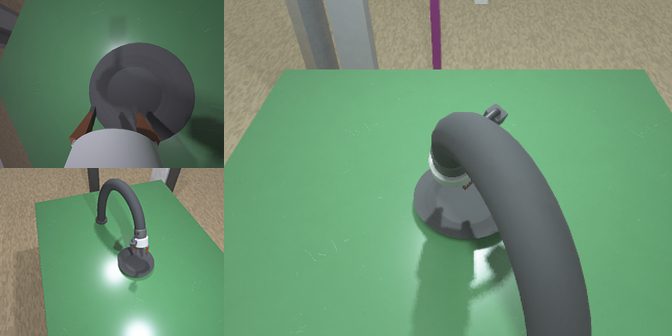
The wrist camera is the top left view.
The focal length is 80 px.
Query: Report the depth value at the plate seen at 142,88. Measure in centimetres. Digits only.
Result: 19.9
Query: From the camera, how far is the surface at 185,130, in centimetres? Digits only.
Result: 17.7
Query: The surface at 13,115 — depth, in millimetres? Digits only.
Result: 427
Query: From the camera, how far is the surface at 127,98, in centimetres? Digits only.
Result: 21.2
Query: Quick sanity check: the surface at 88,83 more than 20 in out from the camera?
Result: no
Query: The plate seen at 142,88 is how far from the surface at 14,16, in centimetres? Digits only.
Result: 150.4
